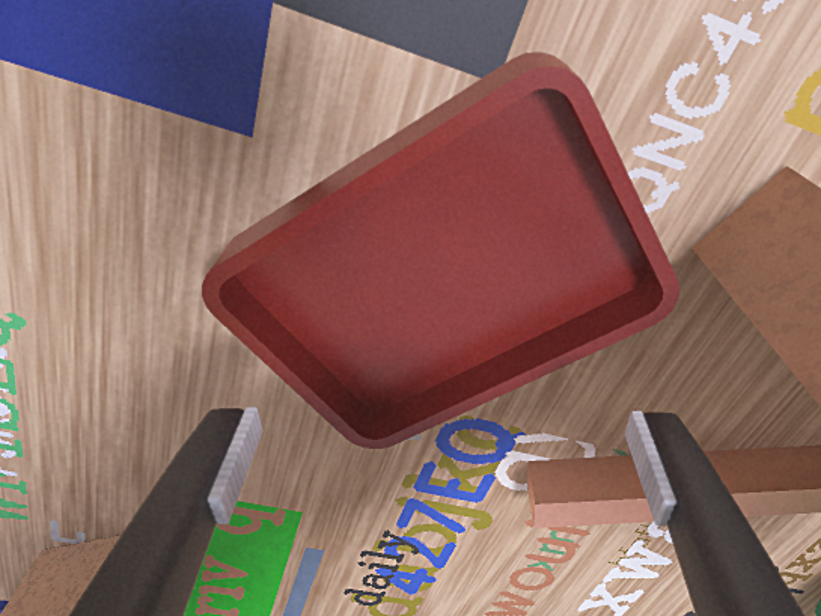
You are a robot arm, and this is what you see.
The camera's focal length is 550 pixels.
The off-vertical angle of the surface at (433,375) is 89 deg.
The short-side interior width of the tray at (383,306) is 2.2 in.
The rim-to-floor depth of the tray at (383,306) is 0.4 in.
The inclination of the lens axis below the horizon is 55 deg.
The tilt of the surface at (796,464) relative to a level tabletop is 90 deg.
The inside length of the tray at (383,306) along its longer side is 3.2 in.
